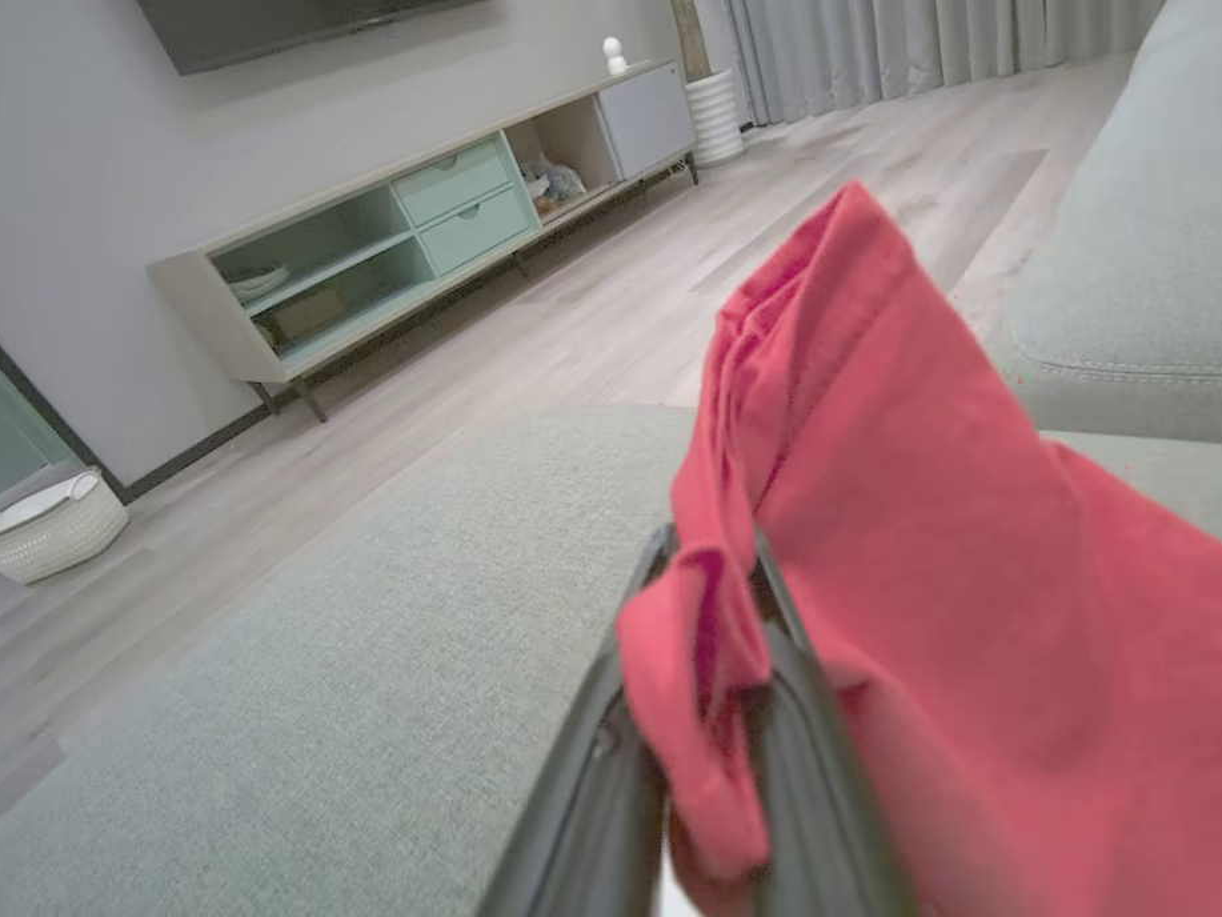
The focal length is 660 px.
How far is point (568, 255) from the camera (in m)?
2.50
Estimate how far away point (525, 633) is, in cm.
28.8
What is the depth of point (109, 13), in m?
1.56
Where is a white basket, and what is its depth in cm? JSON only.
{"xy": [45, 524], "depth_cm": 150.2}
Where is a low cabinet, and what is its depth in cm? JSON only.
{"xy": [433, 236], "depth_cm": 193.8}
